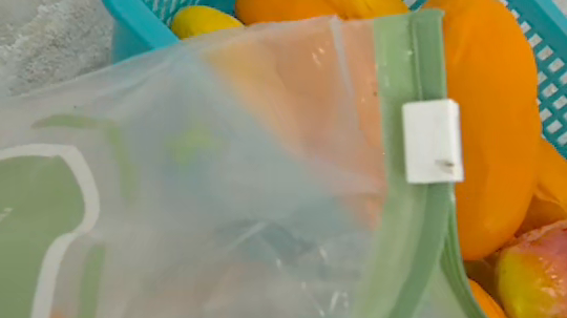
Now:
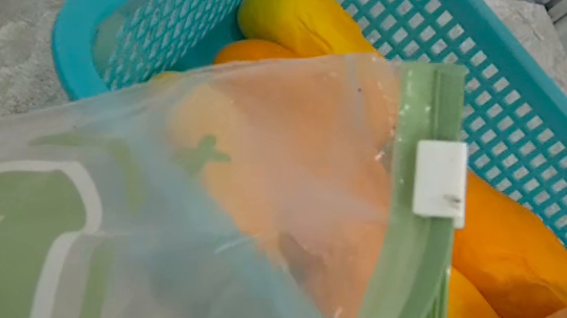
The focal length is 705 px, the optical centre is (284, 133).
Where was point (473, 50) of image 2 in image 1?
out of view
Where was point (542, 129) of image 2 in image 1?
[552, 59]
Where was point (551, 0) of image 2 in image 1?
out of view
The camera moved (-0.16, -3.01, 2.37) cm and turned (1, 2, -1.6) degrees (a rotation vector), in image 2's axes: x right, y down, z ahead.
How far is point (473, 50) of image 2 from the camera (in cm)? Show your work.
In image 1: out of view, so can't triangulate
Estimated depth ≈ 43.8 cm
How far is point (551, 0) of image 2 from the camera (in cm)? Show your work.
In image 1: out of view, so can't triangulate
Estimated depth ≈ 78.0 cm
